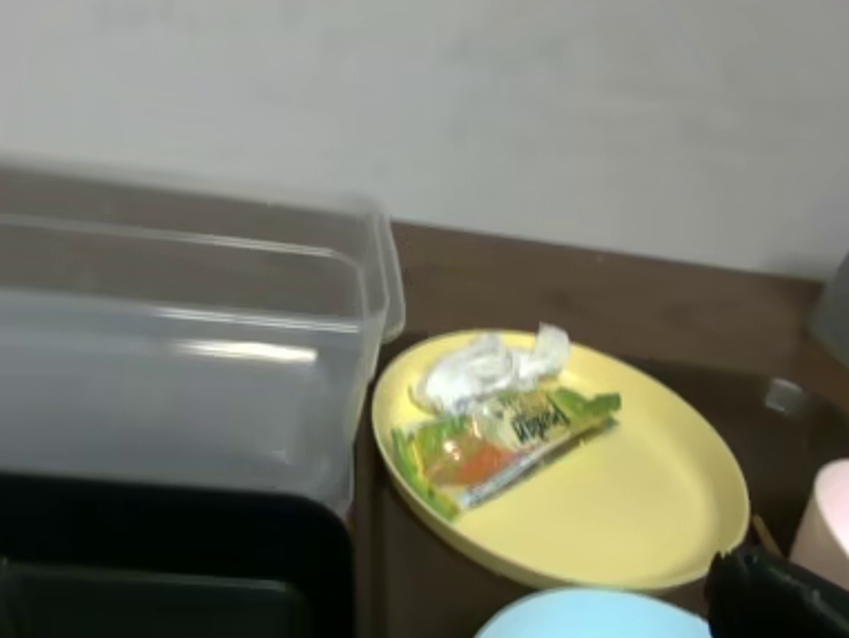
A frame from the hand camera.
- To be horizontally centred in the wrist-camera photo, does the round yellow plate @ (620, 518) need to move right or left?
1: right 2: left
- 2
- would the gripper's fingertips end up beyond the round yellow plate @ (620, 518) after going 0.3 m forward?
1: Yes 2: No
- 1
